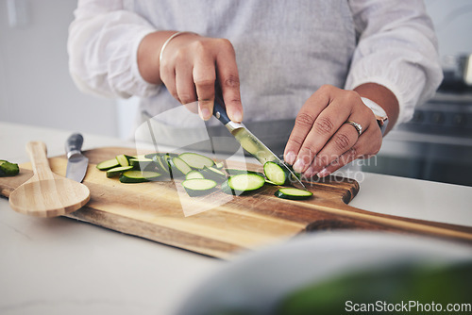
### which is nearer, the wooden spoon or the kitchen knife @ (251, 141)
It looks like the wooden spoon is nearer.

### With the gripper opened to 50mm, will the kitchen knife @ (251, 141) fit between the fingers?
yes

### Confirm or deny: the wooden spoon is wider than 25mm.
yes

